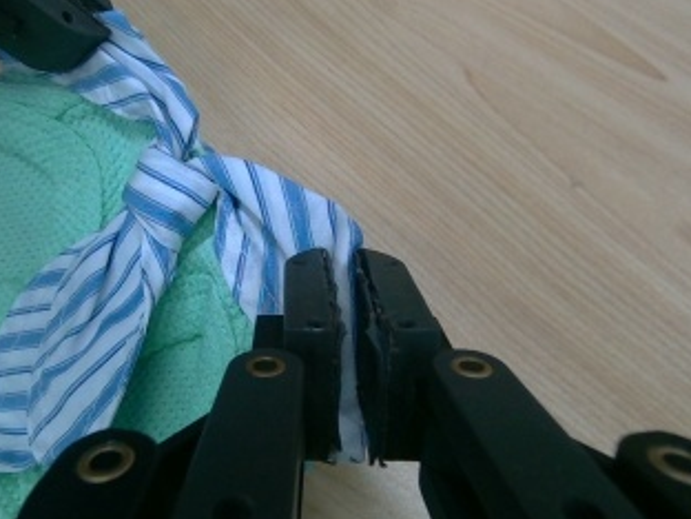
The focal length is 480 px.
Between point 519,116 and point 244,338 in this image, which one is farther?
point 519,116

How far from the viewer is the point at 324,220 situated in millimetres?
99

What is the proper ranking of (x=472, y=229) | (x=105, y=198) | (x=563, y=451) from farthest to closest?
(x=472, y=229), (x=105, y=198), (x=563, y=451)

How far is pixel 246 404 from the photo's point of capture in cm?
6.1

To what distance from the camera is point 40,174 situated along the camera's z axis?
0.135 m

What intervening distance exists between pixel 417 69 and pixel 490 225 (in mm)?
66

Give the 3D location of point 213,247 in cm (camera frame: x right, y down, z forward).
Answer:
(-3.3, -0.3, 11.7)

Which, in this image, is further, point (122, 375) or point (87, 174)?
point (87, 174)

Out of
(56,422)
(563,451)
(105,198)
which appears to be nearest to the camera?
(563,451)

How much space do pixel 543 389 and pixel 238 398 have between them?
106mm

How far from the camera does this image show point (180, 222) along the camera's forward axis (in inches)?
4.41

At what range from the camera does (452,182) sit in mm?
163

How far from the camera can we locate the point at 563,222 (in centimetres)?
16.1

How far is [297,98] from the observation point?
17.1cm

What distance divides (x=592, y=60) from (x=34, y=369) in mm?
209

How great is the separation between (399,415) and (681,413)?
0.107 meters

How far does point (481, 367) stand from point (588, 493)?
0.024 meters

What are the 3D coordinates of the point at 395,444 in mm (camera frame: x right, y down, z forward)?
(8, 30, 79)

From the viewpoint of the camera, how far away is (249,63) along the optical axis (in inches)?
6.92

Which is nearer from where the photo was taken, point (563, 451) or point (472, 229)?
point (563, 451)

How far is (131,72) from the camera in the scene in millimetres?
126

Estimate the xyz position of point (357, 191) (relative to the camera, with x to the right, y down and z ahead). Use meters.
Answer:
(0.004, -0.022, 0.159)

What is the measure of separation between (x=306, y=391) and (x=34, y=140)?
11.9 centimetres
